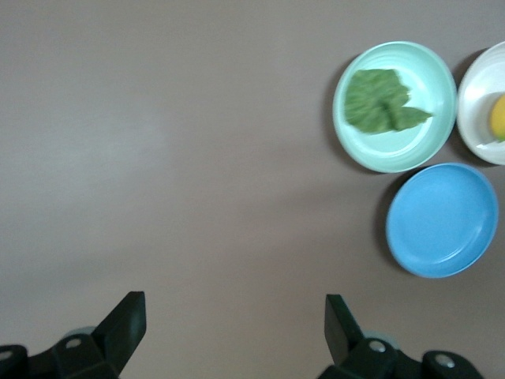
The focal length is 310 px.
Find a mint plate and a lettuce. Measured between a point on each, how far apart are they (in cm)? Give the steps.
Mint plate: at (430, 133), depth ≈ 49.1 cm
Lettuce: at (381, 100), depth ≈ 47.5 cm
Difference across the image ≈ 9.8 cm
Depth difference = 49.1 − 47.5 = 1.6 cm
Total distance = √(difference across the image² + depth difference²) = √(9.8² + 1.6²) = 9.9 cm
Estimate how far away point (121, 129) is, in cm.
45.9
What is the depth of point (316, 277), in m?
0.528
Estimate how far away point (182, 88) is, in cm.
45.9
